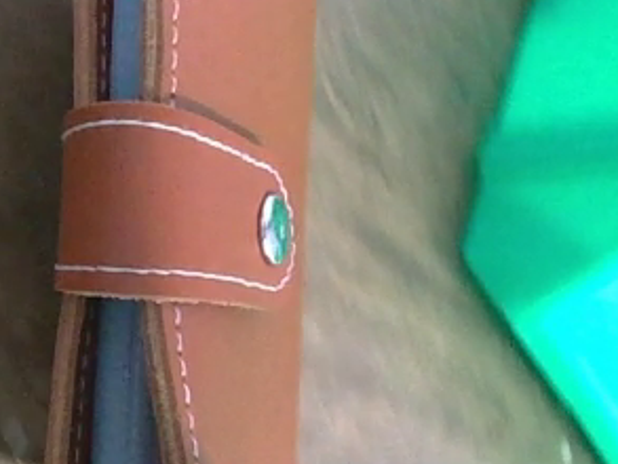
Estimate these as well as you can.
> ok so point (x=323, y=228) and point (x=277, y=117), which one is further away from the camera in this shot
point (x=323, y=228)
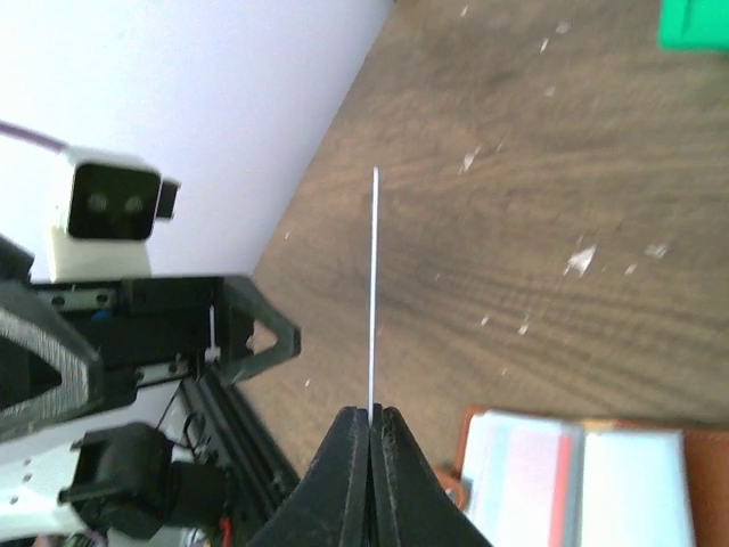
> ok so point (x=484, y=524) and point (x=263, y=282), which one is further away from the camera in this shot
point (x=263, y=282)
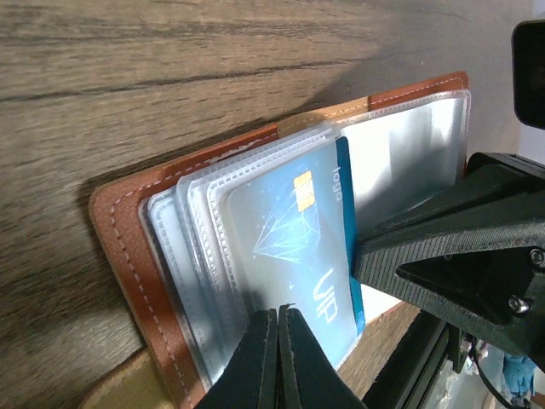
> ok so point (x=465, y=371) and point (x=188, y=337), which one is further away from the camera in this shot
point (x=465, y=371)
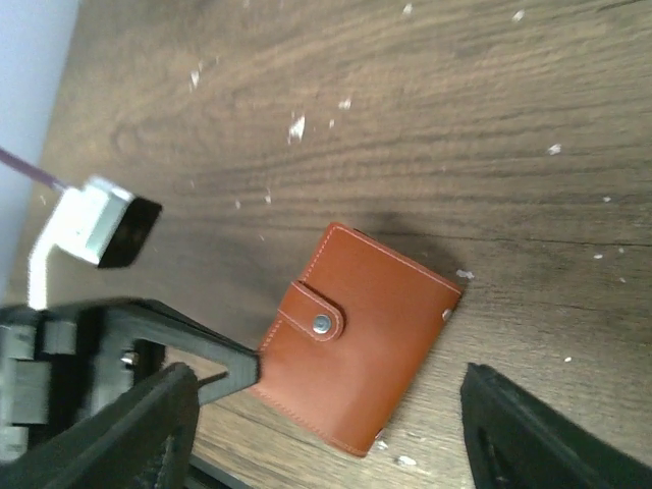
> ok so point (x=483, y=389) and point (x=382, y=361), which one is further away from the camera in this shot
point (x=382, y=361)
